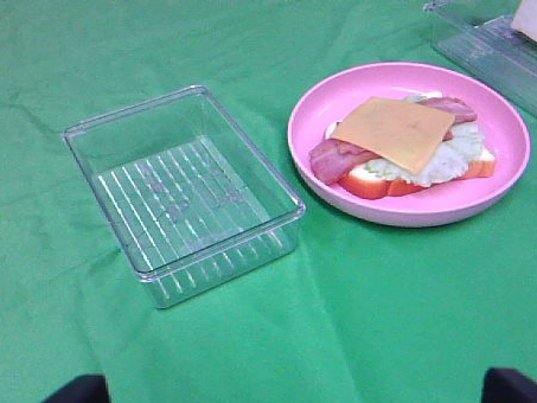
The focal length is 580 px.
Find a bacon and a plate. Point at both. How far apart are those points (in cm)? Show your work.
Bacon: pixel (336, 157), depth ≈ 50.9 cm
Plate: pixel (449, 202), depth ≈ 49.8 cm
Offset across the image ≈ 10.4 cm
Depth offset = 50.9 - 49.8 = 1.1 cm
Straight-line distance = √(offset across the image² + depth offset²) = √(10.4² + 1.1²) = 10.5 cm
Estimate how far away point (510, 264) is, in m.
0.460
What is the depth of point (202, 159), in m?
0.547
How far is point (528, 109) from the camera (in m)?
0.587
